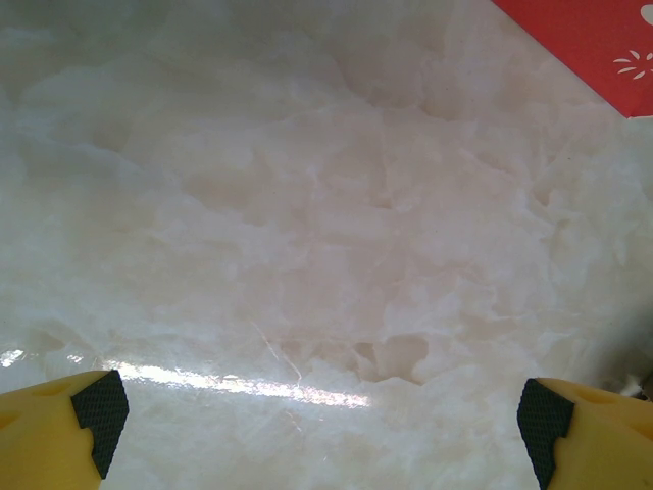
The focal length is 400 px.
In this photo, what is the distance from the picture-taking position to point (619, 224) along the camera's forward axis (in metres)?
0.22

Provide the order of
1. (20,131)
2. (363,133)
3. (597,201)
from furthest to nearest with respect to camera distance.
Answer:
1. (597,201)
2. (363,133)
3. (20,131)

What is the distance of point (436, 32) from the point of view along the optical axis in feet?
0.54

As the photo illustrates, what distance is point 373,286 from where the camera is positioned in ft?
0.61

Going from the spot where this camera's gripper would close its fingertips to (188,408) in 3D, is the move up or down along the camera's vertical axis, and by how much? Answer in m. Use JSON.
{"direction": "down", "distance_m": 0.036}

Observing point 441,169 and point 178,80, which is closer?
point 178,80

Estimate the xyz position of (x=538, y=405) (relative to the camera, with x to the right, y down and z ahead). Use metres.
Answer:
(0.048, 0.035, 0.088)

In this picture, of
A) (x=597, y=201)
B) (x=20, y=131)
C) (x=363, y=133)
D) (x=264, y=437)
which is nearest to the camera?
(x=20, y=131)

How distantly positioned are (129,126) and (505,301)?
192 millimetres

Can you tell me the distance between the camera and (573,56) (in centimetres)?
17.5

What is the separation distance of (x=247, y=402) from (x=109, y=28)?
0.16 meters

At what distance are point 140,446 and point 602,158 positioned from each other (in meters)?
0.26

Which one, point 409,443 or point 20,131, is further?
point 409,443

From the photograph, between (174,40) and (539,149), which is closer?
(174,40)

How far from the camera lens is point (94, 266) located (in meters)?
0.15

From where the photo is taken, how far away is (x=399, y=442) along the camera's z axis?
8.32 inches

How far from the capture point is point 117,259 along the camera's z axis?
0.15 metres

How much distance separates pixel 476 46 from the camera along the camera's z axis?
0.561ft

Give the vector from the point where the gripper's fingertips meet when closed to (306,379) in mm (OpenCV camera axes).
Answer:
(-7, 27, 93)

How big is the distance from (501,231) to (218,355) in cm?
14.6

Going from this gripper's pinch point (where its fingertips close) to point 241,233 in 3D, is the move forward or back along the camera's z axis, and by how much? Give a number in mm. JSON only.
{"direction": "forward", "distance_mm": 69}

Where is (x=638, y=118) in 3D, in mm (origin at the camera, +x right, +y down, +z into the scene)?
(163, -66, 204)

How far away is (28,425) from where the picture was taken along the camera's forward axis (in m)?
0.07

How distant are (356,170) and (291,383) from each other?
100mm

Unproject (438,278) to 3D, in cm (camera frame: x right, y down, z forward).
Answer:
(5.7, 1.4, 19.4)

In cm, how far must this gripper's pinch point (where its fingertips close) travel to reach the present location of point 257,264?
8.3

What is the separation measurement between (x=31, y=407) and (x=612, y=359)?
0.29 metres
